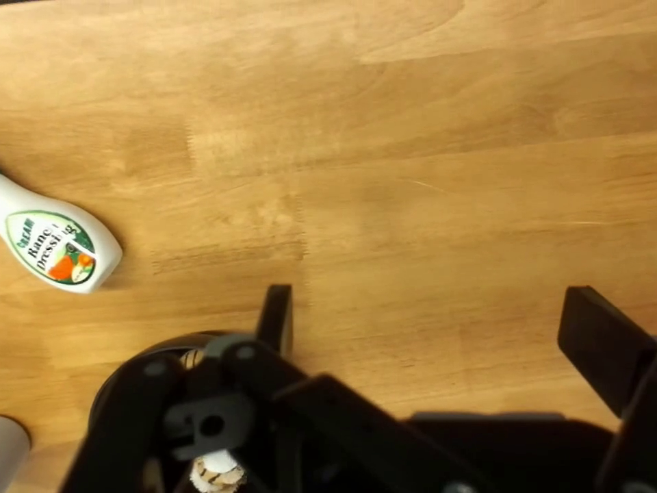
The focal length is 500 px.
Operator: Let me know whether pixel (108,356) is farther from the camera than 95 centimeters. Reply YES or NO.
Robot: NO.
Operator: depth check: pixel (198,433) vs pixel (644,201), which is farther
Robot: Pixel (644,201).
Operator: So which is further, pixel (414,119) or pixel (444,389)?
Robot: Pixel (444,389).
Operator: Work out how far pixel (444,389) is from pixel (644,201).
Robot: 23.9 centimeters.
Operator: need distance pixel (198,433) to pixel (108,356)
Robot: 39.0 centimeters.
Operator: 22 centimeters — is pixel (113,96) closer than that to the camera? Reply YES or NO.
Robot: NO.
